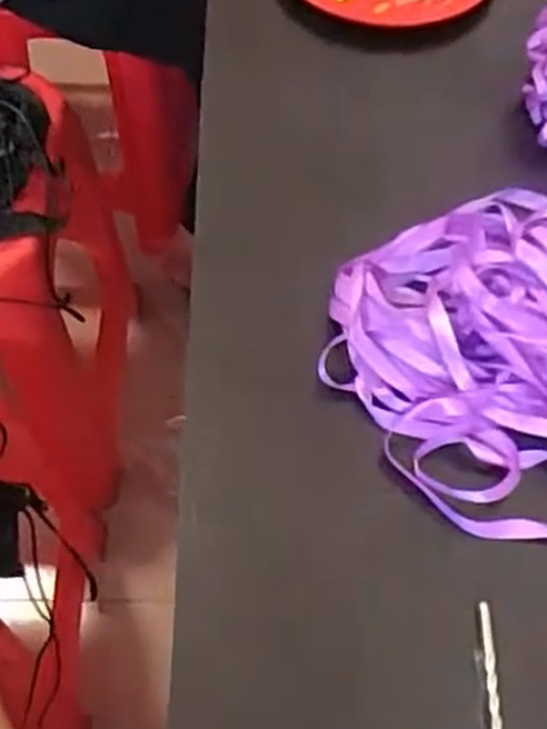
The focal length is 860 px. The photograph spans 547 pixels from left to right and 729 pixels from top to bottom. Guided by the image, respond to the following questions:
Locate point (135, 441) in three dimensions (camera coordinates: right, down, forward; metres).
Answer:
(-0.208, 0.117, 1.279)

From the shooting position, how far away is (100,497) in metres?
1.23

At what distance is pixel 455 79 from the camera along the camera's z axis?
0.66 meters

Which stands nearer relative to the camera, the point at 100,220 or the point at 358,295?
the point at 358,295

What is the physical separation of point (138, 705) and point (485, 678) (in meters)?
0.89

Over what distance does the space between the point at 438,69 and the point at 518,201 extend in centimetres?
15.2

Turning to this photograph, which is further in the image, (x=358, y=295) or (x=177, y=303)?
(x=177, y=303)

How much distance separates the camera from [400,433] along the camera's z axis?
0.48m

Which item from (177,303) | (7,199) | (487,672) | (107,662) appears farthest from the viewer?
(177,303)

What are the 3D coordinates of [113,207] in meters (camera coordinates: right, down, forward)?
(-0.260, -0.252, 1.425)

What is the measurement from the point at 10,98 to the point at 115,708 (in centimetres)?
80.6

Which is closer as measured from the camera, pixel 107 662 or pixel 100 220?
pixel 107 662

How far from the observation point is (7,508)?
2.539 feet

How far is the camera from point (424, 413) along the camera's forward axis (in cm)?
47.2

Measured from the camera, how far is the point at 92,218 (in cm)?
141.4

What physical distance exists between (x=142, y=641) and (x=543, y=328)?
34.64 inches

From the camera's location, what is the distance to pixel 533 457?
0.47m

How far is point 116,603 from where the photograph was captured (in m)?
1.20

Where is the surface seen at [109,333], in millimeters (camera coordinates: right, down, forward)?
(-291, -52, 1527)

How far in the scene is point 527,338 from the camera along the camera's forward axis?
479mm

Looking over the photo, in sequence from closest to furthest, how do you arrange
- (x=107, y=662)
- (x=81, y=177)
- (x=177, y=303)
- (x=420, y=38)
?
(x=420, y=38) → (x=107, y=662) → (x=81, y=177) → (x=177, y=303)

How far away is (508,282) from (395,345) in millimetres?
76

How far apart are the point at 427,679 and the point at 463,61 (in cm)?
45.0
